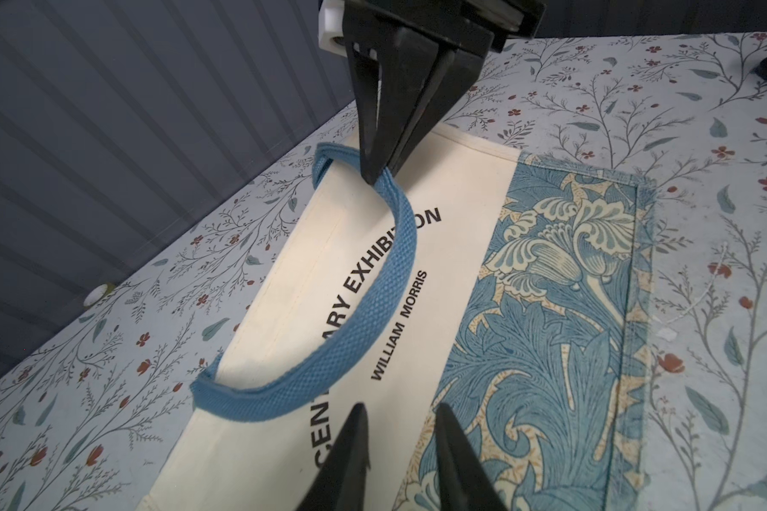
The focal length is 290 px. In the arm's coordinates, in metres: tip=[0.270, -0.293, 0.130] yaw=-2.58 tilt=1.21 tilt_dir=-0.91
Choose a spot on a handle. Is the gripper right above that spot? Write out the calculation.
Handle: at (379, 301)
Spot straight below the gripper: (448, 469)
Gap right in the picture: about -0.015 m
Gap up in the picture: about 0.055 m
Picture right, in the arm's axes = (cos(yaw), sin(yaw)) = (cos(-2.58), sin(-2.58)) = (-0.846, -0.533)
Picture up, in the arm's axes = (-sin(yaw), cos(yaw)) = (0.533, -0.846)
Move = gap right * picture right + gap up * picture up = -0.015 * (-0.846, -0.533) + 0.055 * (0.533, -0.846) = (0.042, -0.039) m
New position = tip + move = (0.270, -0.293) + (0.042, -0.039) = (0.312, -0.332) m
Distance to move = sqrt(0.042^2 + (-0.039)^2) = 0.057 m
Lined up (within 0.02 m)? 0.057 >= 0.02, so no
